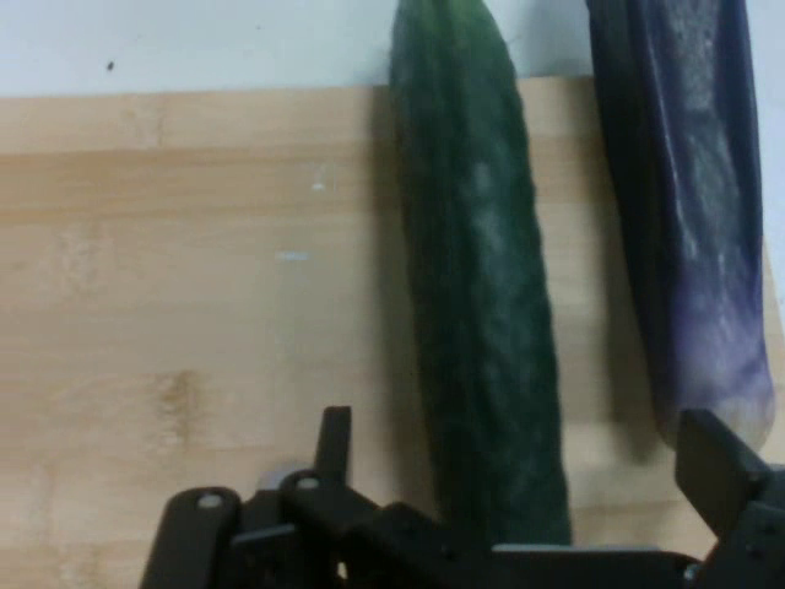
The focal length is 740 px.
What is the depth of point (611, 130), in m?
0.222
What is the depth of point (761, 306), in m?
0.206
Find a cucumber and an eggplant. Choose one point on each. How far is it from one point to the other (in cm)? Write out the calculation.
Cucumber: at (486, 356), depth ≈ 18.4 cm
Eggplant: at (671, 60), depth ≈ 20.3 cm
Difference across the image ≈ 9.5 cm
Depth difference = 20.3 - 18.4 = 1.9 cm
Straight-line distance = sqrt(difference across the image^2 + depth difference^2) = sqrt(9.5^2 + 1.9^2) = 9.7 cm
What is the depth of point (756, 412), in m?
0.201
